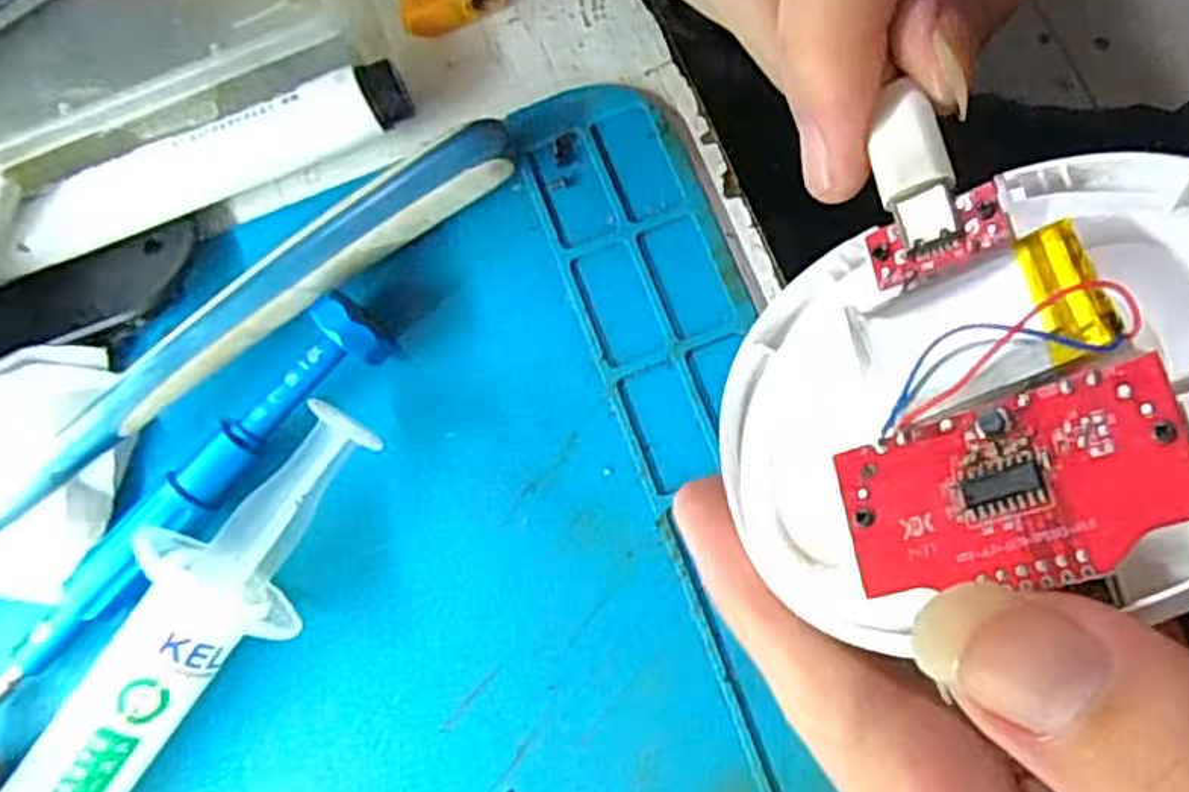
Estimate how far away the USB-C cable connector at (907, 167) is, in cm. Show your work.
Edge pixels: (892, 86), (940, 246)
Real size ≈ 2.4 cm
Apparent size = √((940 - 892)² + (246 - 86)²) = 167 px
Focal length ≈ 930 px
Depth = focal length × real size / apparent size = 930 × 2.4 / 167 = 13.4 cm
